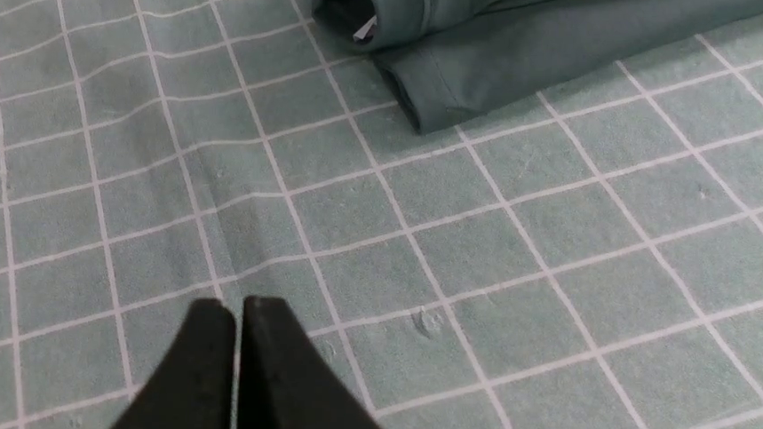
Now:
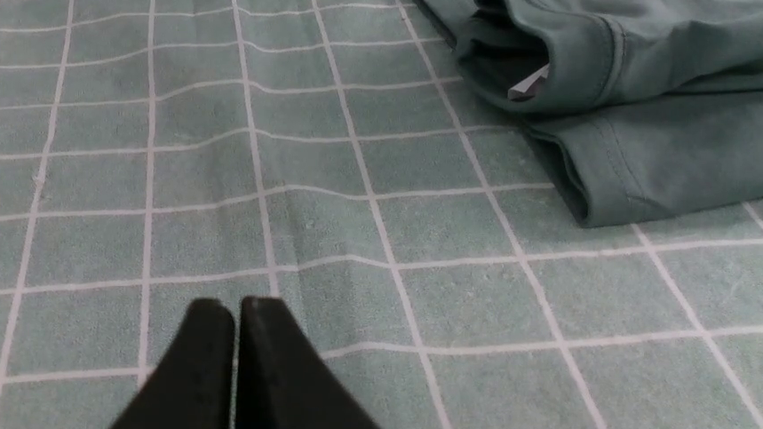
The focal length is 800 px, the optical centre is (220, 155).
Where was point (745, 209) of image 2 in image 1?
[537, 96]
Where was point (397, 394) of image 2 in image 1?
[297, 291]
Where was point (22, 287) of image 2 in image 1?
[13, 265]
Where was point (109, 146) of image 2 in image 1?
[51, 132]
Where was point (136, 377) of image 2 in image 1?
[114, 318]
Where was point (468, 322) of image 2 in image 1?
[342, 227]
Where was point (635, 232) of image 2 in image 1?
[457, 131]
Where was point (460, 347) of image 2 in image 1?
[338, 247]
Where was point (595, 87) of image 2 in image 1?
[414, 27]
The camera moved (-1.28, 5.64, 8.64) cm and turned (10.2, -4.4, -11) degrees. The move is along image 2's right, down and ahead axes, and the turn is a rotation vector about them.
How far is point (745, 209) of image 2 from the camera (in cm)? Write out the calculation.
Same point in image 1: (537, 96)
Lens distortion: small
Corrected for the turn = (537, 96) rotated by (-10.2, 4.4, 11) degrees = (606, 309)
Disparity in x = 606 - 745 = -139 px
Pixels from centre = 606 - 220 = 386 px
Depth = (focal length · move right - pixels from centre · move ahead) / disparity = (800 · (-1.28) - 386 · 8.64) / (-139) = (-1024 - 3335.04) / (-139) = -4359.04 / (-139) = 31.4 cm
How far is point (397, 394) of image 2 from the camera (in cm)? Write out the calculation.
Same point in image 1: (297, 291)
Lens distortion: small
Corrected for the turn = (297, 291) rotated by (-10.2, 4.4, 11) degrees = (321, 464)
Disparity in x = 321 - 397 = -76 px
Pixels from centre = 321 - 220 = 101 px
Depth = (focal length · move right - pixels from centre · move ahead) / disparity = (800 · (-1.28) - 101 · 8.64) / (-76) = (-1024 - 872.64) / (-76) = -1896.64 / (-76) = 25.0 cm
